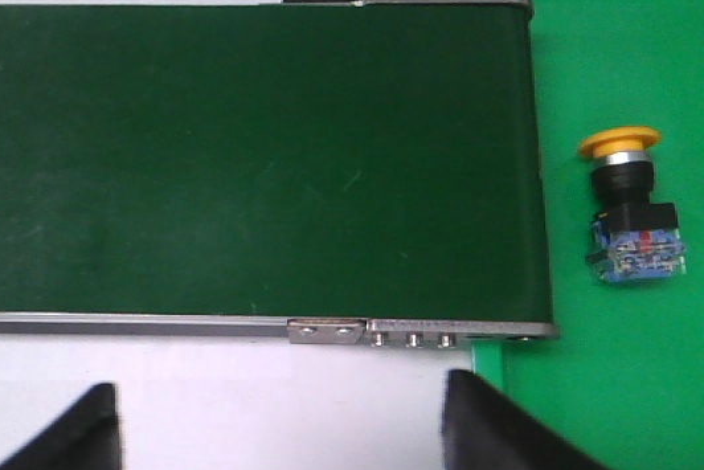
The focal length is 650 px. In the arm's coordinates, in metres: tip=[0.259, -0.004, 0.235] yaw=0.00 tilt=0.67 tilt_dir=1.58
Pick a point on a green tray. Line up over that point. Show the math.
Green tray: pixel (617, 28)
Spot straight below the gripper: (295, 447)
Gap right in the picture ≈ 0.189 m
Gap up in the picture ≈ 0.226 m
Picture right, in the arm's axes = (cos(yaw), sin(yaw)) = (cos(0.00), sin(0.00)) = (1.000, 0.000)
Picture up, in the arm's axes = (-sin(yaw), cos(yaw)) = (0.000, 1.000)
Move = gap right × picture right + gap up × picture up = 0.189 × (1.000, 0.000) + 0.226 × (0.000, 1.000) = (0.189, 0.226) m
Target = tip + move = (0.259, -0.004) + (0.189, 0.226) = (0.448, 0.222) m
Length of the move = √(0.189² + 0.226²) = 0.295 m
Already lined up (within 0.02 m)? 0.295 ≥ 0.02, so no
